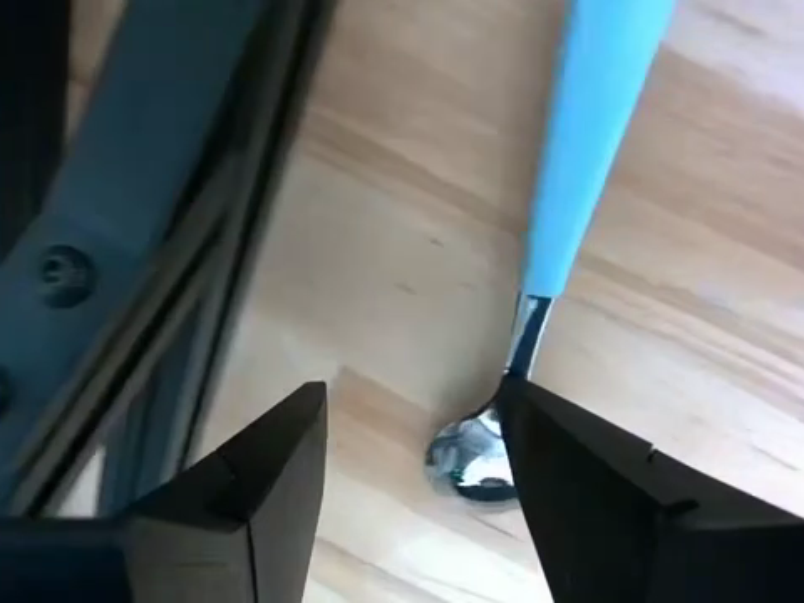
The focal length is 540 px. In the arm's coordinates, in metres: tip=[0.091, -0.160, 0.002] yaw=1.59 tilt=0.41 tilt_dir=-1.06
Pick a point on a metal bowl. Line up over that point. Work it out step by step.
Metal bowl: at (478, 461)
Going straight down, the gripper lands at: (438, 359)
Error right in the picture ≈ 0.013 m
Error up in the picture ≈ -0.023 m
Picture right, in the arm's axes = (cos(yaw), sin(yaw)) = (cos(1.59), sin(1.59)) = (-0.019, 1.000)
Picture up, in the arm's axes = (-sin(yaw), cos(yaw)) = (-1.000, -0.019)
Move = error right × picture right + error up × picture up = 0.013 × (-0.019, 1.000) + (-0.023) × (-1.000, -0.019) = (0.023, 0.013) m
New position = tip + move = (0.091, -0.160) + (0.023, 0.013) = (0.114, -0.147) m
Length of the move = √(0.023² + 0.013²) = 0.026 m
Lined up to begin with (within 0.02 m)? 0.026 ≥ 0.02, so no
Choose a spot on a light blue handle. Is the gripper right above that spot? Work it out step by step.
Light blue handle: at (590, 116)
Going straight down, the gripper lands at: (438, 359)
Error right in the picture ≈ 0.022 m
Error up in the picture ≈ 0.056 m
Picture right, in the arm's axes = (cos(yaw), sin(yaw)) = (cos(1.59), sin(1.59)) = (-0.019, 1.000)
Picture up, in the arm's axes = (-sin(yaw), cos(yaw)) = (-1.000, -0.019)
Move = error right × picture right + error up × picture up = 0.022 × (-0.019, 1.000) + 0.056 × (-1.000, -0.019) = (-0.056, 0.021) m
New position = tip + move = (0.091, -0.160) + (-0.056, 0.021) = (0.035, -0.139) m
Length of the move = √((-0.056)² + 0.021²) = 0.060 m
Lined up (within 0.02 m)? 0.060 ≥ 0.02, so no
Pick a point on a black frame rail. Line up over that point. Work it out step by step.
Black frame rail: at (129, 287)
Going straight down, the gripper lands at: (438, 359)
Error right in the picture ≈ -0.034 m
Error up in the picture ≈ 0.036 m
Picture right, in the arm's axes = (cos(yaw), sin(yaw)) = (cos(1.59), sin(1.59)) = (-0.019, 1.000)
Picture up, in the arm's axes = (-sin(yaw), cos(yaw)) = (-1.000, -0.019)
Move = error right × picture right + error up × picture up = -0.034 × (-0.019, 1.000) + 0.036 × (-1.000, -0.019) = (-0.035, -0.035) m
New position = tip + move = (0.091, -0.160) + (-0.035, -0.035) = (0.056, -0.195) m
Length of the move = √((-0.035)² + (-0.035)²) = 0.049 m
Lined up to begin with (within 0.02 m)? 0.049 ≥ 0.02, so no
